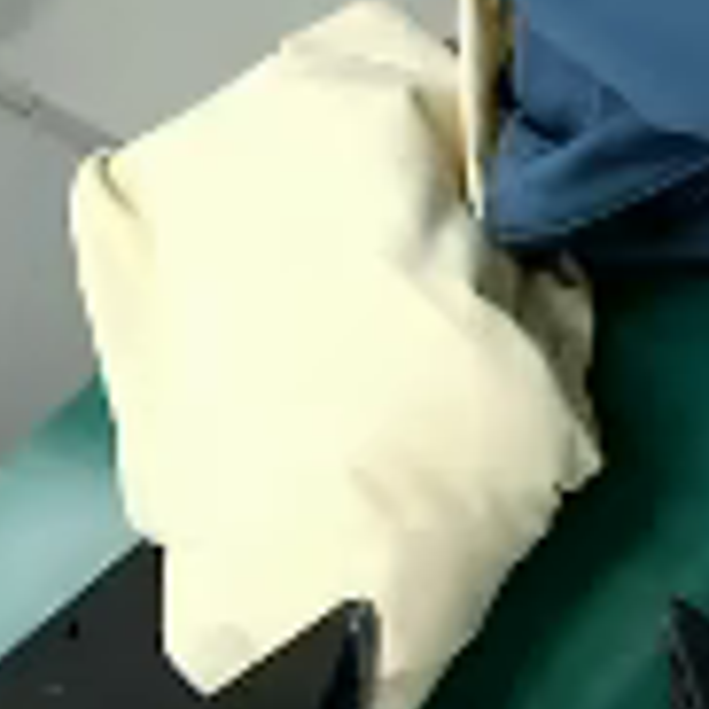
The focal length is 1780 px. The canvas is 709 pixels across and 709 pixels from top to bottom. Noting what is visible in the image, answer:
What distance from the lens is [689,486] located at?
48.8cm

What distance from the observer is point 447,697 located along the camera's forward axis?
52.5 cm

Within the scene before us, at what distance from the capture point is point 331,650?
153 millimetres

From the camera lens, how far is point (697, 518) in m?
0.482

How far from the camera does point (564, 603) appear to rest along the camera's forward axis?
1.658 ft

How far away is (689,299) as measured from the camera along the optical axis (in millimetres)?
512

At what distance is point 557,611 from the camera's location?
0.506 m
